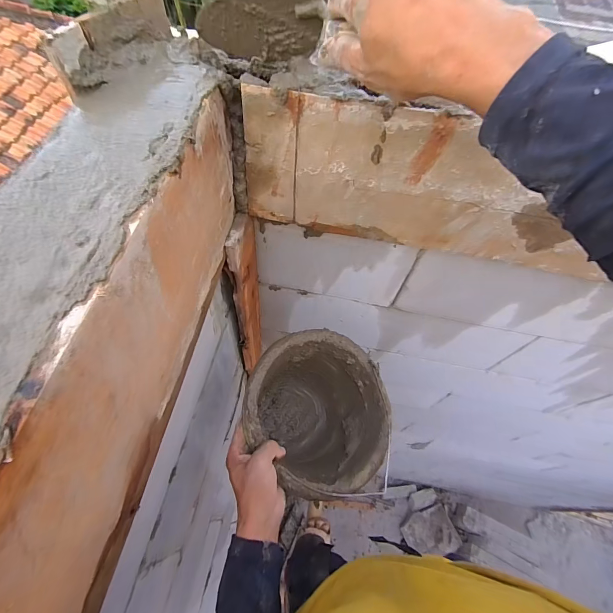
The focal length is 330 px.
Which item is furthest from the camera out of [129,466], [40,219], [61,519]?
[129,466]

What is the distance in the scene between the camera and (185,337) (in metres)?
0.358

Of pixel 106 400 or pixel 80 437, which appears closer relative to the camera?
pixel 80 437

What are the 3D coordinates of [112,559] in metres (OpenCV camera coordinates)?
(-0.164, 0.214, 0.277)

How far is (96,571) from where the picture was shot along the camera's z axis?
25.5cm

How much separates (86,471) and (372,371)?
17.72 inches

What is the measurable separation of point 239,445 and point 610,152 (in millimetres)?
477

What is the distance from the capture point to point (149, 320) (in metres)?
0.273

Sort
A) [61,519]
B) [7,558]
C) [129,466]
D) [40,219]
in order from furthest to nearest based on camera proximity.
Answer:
[129,466] > [40,219] > [61,519] > [7,558]

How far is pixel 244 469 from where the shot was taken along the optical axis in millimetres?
428

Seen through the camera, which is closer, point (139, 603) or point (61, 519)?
point (61, 519)

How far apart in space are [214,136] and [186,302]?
7.08 inches

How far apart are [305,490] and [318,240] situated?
1.243 ft

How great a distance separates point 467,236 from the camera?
0.457m

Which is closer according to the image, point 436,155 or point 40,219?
point 40,219

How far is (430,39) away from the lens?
214mm

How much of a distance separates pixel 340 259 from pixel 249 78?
11.71 inches

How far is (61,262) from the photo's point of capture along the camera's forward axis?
0.220m

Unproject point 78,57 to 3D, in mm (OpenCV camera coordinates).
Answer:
(-213, -232, 306)

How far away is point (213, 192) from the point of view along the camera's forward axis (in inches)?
14.72

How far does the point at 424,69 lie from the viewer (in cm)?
22.1

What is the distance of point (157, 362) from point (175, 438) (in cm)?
22.7

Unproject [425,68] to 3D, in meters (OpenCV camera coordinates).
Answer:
(0.080, -0.160, 0.221)
